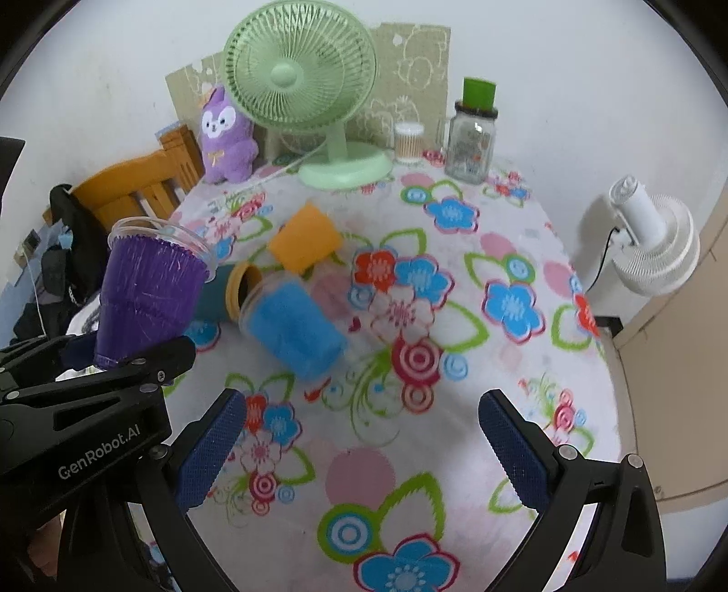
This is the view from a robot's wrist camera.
farther from camera: the tabletop @ <409, 455> or point <136, 247>?
the tabletop @ <409, 455>

What's the distance from my viewpoint to point <325, 388>?
25.6cm

From this vantage point, how far off is point <181, 456>?
6.3cm

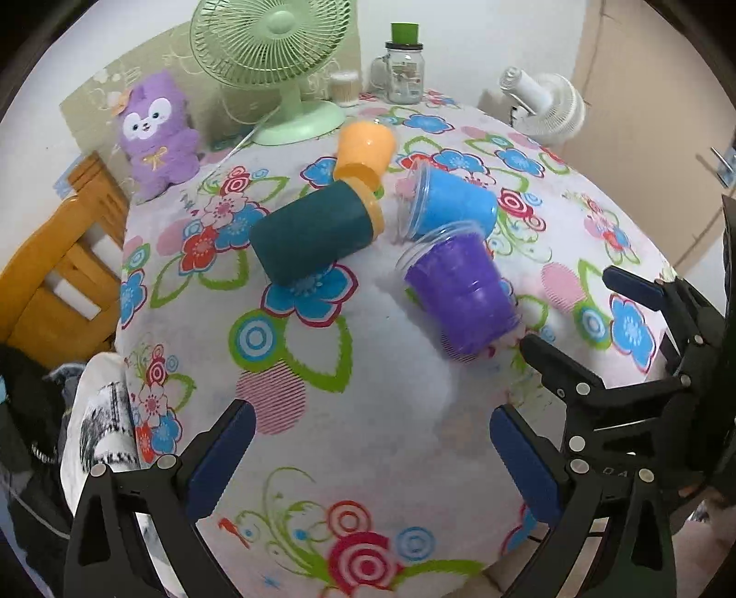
farther from camera: point <202, 259> or the blue cup @ <449, 207>?
point <202, 259>

What's the distance from my viewpoint to point <556, 231>?
27.8cm

From this vantage point, how far off is the purple cup @ <460, 295>?
17.7cm

